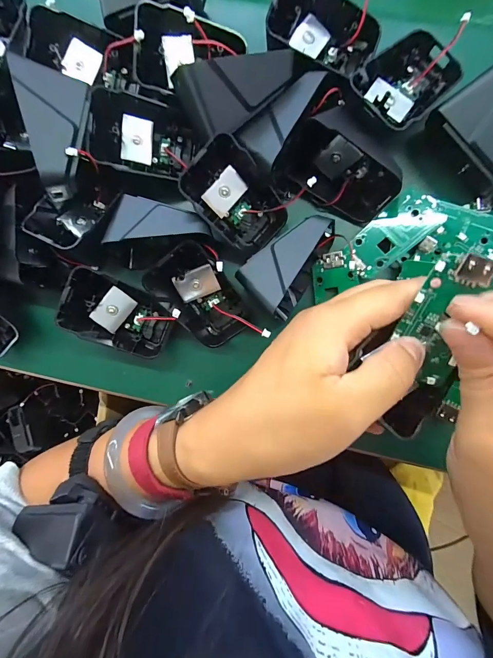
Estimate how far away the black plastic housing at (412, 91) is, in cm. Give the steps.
Endpoints: (370, 109), (441, 44)
Physical span ≈ 6.0 cm
Apparent span = √((441 - 370)² + (109 - 44)²) = 96 px
Focal length ≈ 320 px
Depth = focal length × physical span / apparent span = 320 × 6.0 / 96 = 20.0 cm
